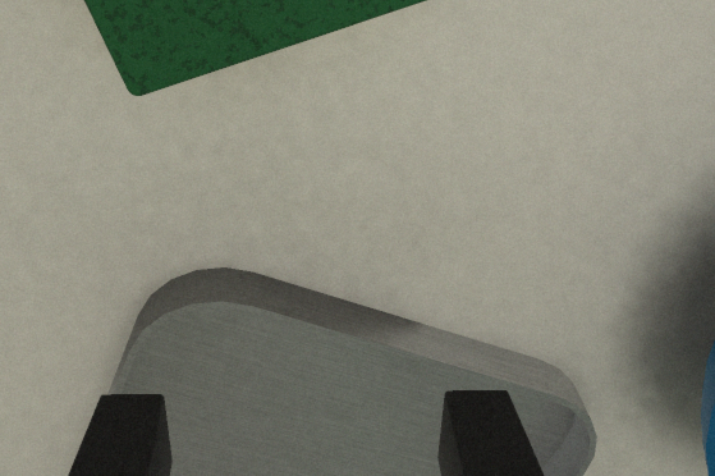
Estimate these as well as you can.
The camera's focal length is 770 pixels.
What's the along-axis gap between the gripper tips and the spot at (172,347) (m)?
about 0.134 metres
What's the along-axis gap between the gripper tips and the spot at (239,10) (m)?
about 0.112 metres
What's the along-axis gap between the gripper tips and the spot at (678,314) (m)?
about 0.143 metres
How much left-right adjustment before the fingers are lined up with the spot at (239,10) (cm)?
1.6 centimetres to the left
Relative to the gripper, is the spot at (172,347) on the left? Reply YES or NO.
YES
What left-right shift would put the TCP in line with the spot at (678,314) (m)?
0.143 metres to the right
